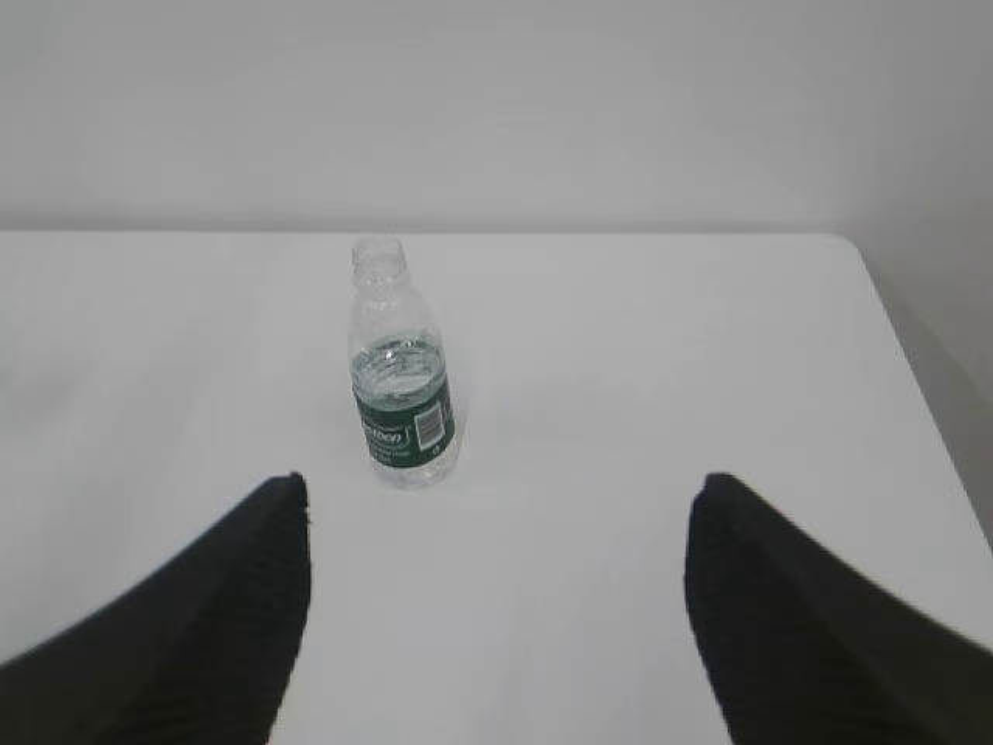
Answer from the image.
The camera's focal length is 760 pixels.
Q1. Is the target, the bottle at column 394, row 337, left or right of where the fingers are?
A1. Left.

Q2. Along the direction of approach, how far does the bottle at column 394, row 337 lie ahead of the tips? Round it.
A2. 33 cm.

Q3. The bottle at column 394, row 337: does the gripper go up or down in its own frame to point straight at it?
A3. Down.

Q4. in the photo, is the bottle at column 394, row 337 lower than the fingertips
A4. No.

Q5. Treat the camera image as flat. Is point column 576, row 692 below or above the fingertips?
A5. Below.

